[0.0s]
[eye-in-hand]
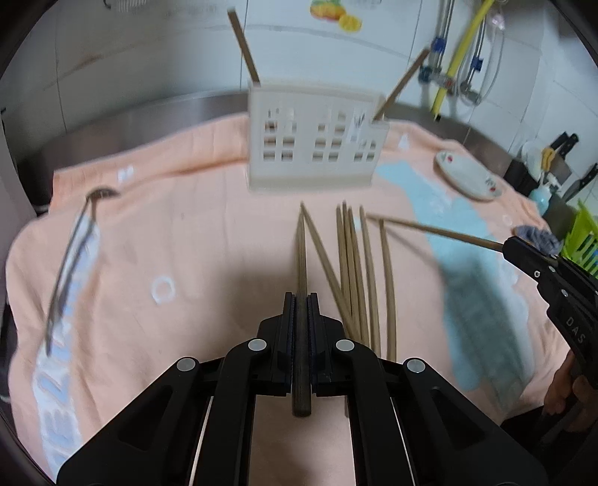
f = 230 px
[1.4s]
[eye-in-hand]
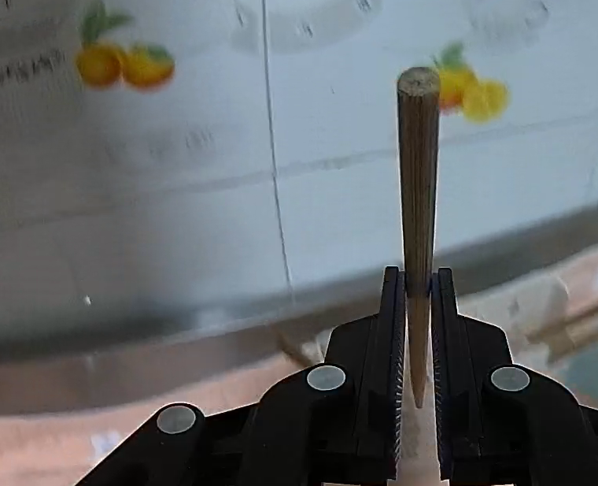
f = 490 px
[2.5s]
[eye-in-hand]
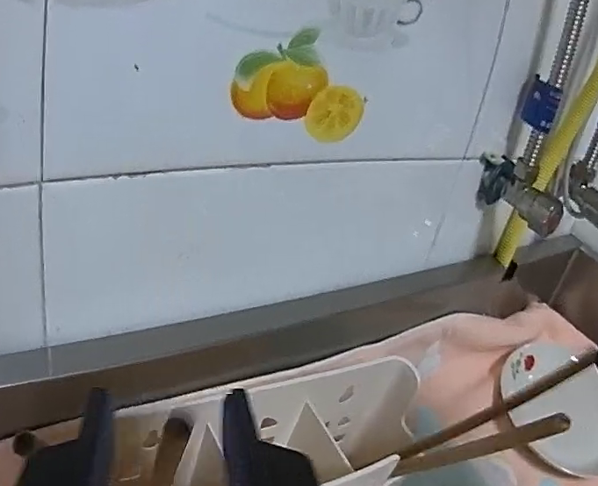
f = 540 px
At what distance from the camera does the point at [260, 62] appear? It's 27.9 cm away.
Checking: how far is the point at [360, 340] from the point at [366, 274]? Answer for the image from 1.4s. Approximately 32.7 cm.
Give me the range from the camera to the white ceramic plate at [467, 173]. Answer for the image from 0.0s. 44.8 cm or so.
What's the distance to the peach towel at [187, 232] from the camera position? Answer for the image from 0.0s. Estimated at 23.4 cm.
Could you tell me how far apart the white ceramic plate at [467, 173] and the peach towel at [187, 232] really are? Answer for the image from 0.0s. roughly 60.3 cm
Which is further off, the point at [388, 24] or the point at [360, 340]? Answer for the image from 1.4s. the point at [388, 24]
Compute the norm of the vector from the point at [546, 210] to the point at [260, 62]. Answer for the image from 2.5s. It's about 27.9 cm.
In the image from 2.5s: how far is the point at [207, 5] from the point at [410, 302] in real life Looks like 30.6 cm.
